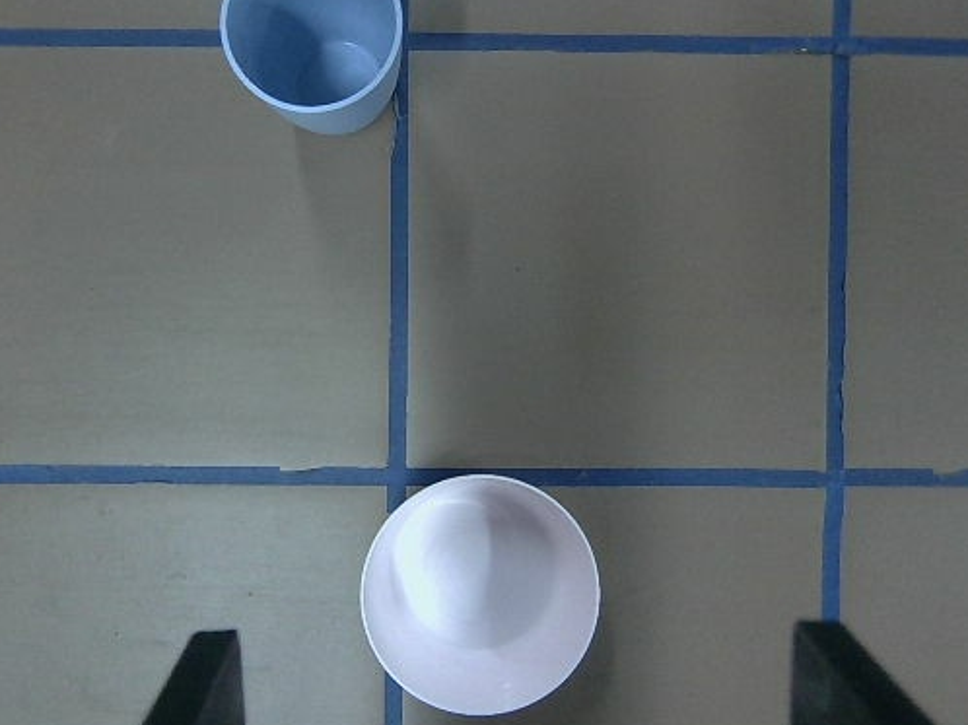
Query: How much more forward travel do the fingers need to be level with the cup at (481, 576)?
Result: 321 mm
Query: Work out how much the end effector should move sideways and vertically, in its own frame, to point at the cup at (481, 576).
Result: 7 mm to the right, then 118 mm down
